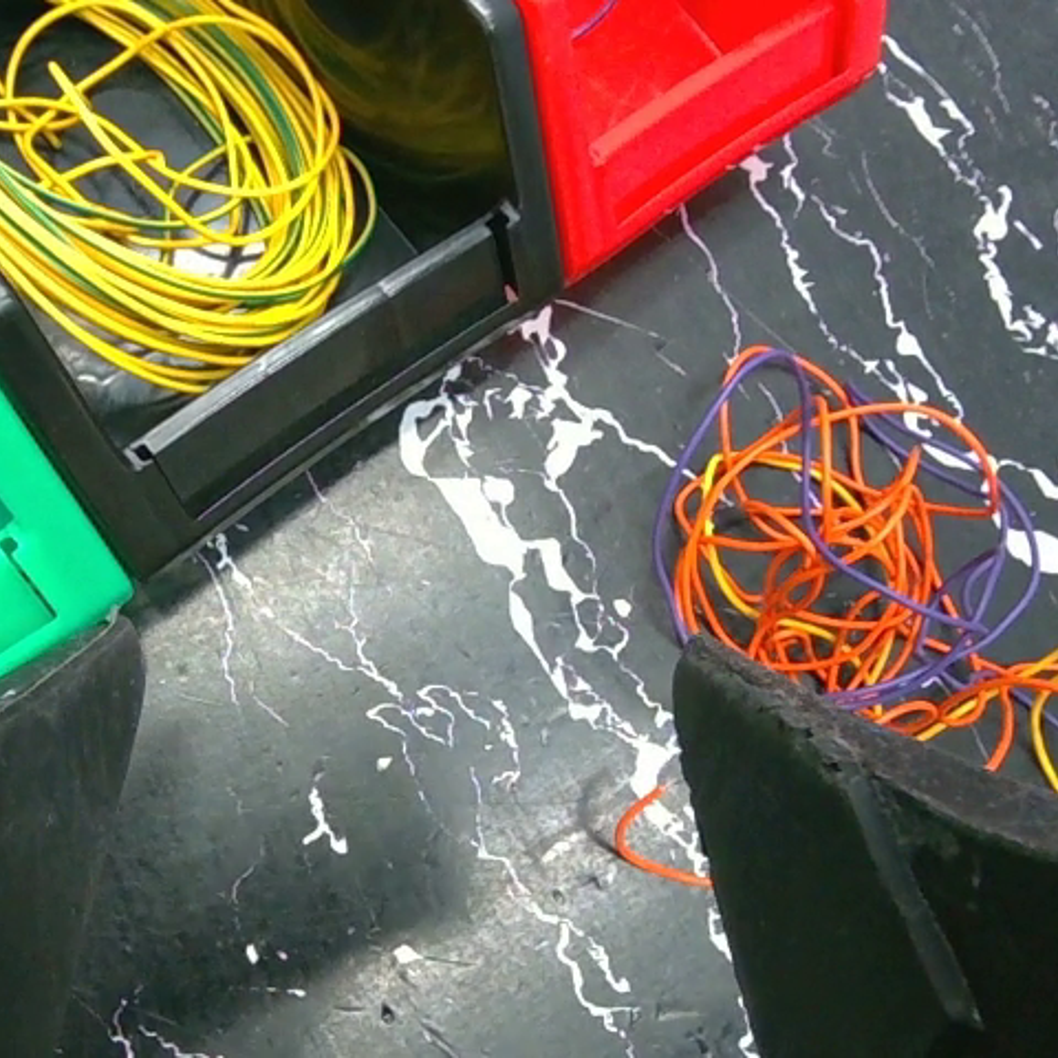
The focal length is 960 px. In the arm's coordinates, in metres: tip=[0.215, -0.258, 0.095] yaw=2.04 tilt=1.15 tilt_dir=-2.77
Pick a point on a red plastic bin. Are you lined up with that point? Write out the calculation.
Red plastic bin: pixel (708, 93)
Going straight down, the gripper lands at: (337, 699)
Error right in the picture ~ 0.081 m
Error up in the picture ~ 0.143 m
Picture right, in the arm's axes = (cos(yaw), sin(yaw)) = (cos(2.04), sin(2.04)) = (-0.452, 0.892)
Picture up, in the arm's axes = (-sin(yaw), cos(yaw)) = (-0.892, -0.452)
Move = error right * picture right + error up * picture up = 0.081 * (-0.452, 0.892) + 0.143 * (-0.892, -0.452) = (-0.164, 0.008) m
Target = tip + move = (0.215, -0.258) + (-0.164, 0.008) = (0.051, -0.250) m
Distance to move = sqrt((-0.164)**2 + 0.008**2) = 0.164 m
Lined up (within 0.02 m)? 0.164 >= 0.02, so no
